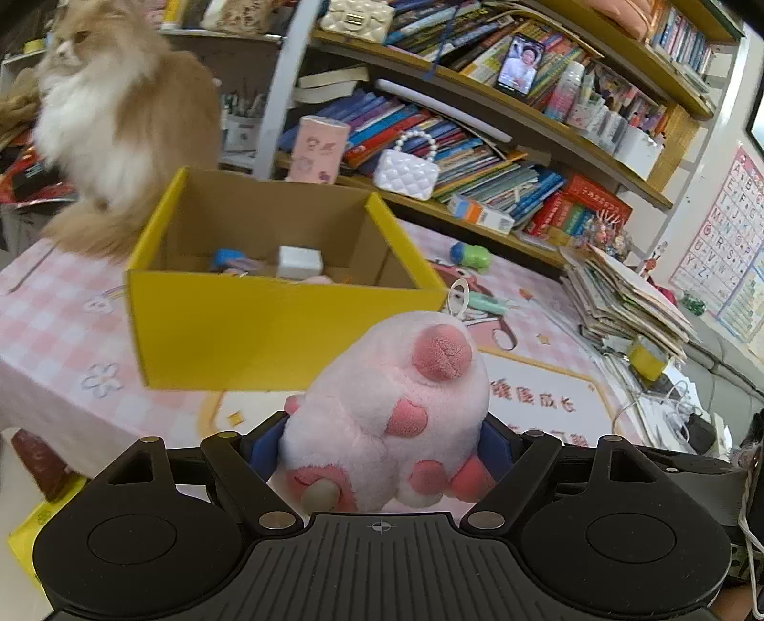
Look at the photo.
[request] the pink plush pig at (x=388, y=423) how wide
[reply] The true width of the pink plush pig at (x=388, y=423) is 73 millimetres.
